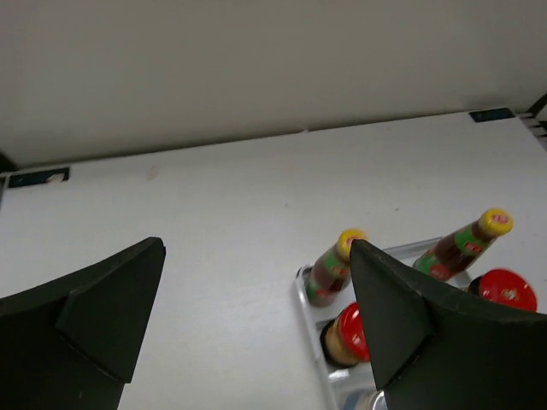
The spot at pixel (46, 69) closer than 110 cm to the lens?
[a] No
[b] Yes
b
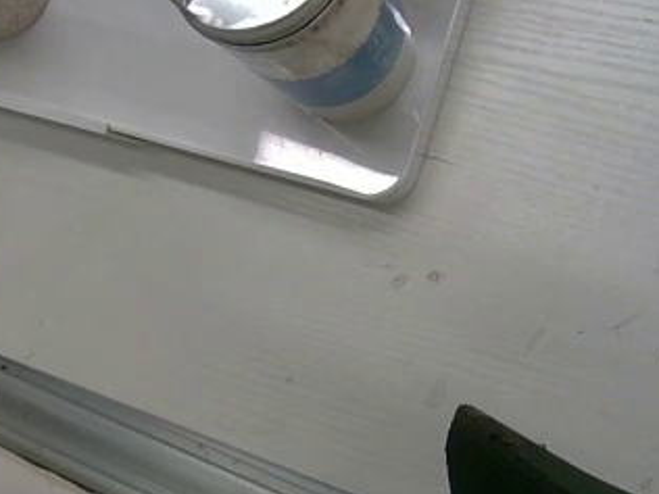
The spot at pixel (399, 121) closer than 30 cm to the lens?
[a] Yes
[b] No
b
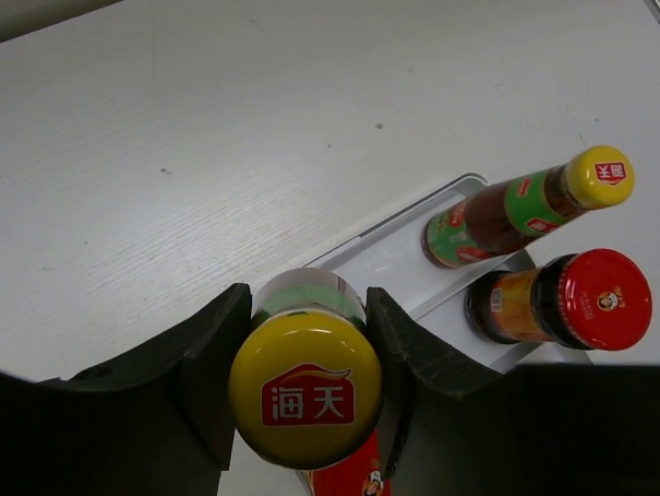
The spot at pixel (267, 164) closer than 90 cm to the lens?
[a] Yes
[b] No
a
